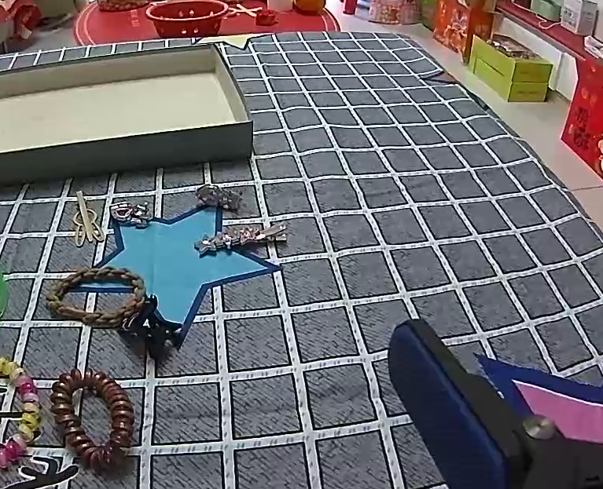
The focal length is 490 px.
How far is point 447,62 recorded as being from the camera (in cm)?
216.6

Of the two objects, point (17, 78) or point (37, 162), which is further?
point (17, 78)

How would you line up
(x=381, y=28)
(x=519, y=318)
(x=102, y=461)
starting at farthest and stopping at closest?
(x=381, y=28)
(x=519, y=318)
(x=102, y=461)

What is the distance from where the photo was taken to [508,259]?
0.338 meters

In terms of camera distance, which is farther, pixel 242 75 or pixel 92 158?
pixel 242 75

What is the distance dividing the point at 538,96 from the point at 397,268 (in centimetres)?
198.0

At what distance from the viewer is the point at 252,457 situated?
21.7cm

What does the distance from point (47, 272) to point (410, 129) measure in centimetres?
35.8

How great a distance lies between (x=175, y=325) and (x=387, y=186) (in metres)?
0.214

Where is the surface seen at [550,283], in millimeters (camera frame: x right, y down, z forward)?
(184, 33, 320)

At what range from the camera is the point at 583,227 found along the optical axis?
14.44 inches

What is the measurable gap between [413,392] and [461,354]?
19.0 centimetres

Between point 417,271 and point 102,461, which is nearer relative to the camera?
point 102,461

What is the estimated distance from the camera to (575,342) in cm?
28.1

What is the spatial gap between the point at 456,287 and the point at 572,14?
85.24 inches

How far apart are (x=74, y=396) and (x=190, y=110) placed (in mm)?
329

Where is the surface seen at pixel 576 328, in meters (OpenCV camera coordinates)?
(0.191, 0.061, 0.290)

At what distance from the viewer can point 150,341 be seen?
258 mm

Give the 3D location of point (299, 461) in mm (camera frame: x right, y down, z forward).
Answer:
(4, 104, 218)

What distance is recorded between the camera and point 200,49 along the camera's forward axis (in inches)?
20.85

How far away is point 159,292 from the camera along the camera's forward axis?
0.954 ft

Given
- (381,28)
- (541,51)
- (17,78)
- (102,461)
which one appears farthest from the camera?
(381,28)

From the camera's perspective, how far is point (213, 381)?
248mm
